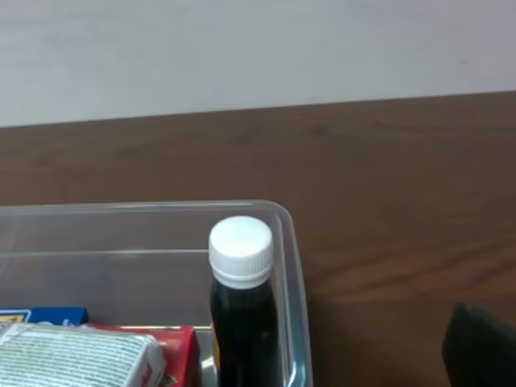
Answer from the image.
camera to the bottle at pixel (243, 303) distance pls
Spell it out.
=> Twenty centimetres.
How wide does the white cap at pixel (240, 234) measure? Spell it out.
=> Three centimetres.
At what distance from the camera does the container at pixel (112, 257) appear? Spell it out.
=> Twenty-eight centimetres.
